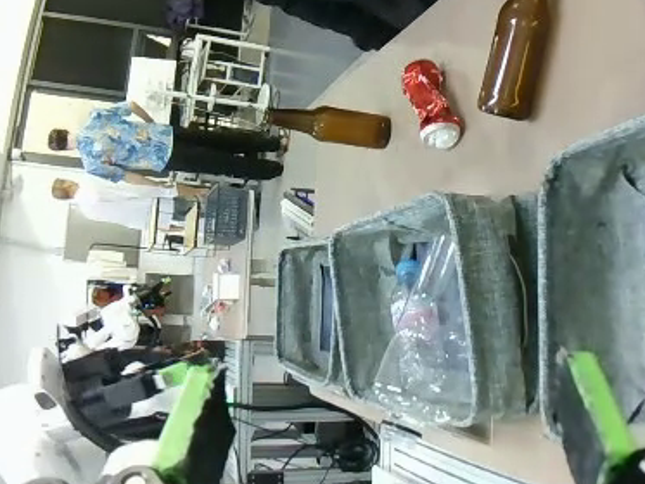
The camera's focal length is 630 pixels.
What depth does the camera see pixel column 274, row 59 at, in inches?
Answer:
Along the camera's viewing axis, pixel column 274, row 59 is 203.8 in out.
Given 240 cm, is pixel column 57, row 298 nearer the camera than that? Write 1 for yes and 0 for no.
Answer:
0
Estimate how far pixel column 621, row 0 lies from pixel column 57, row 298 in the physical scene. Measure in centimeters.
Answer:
The 3D distance between pixel column 57, row 298 and pixel column 621, row 0 comes to 545.3 cm.
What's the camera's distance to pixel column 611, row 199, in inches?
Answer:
From where the picture was taken, pixel column 611, row 199 is about 18.2 in away.
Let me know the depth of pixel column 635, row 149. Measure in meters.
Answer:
The camera sees pixel column 635, row 149 at a depth of 0.412 m.
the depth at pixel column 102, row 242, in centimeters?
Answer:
In camera coordinates, pixel column 102, row 242 has a depth of 542.1 cm.
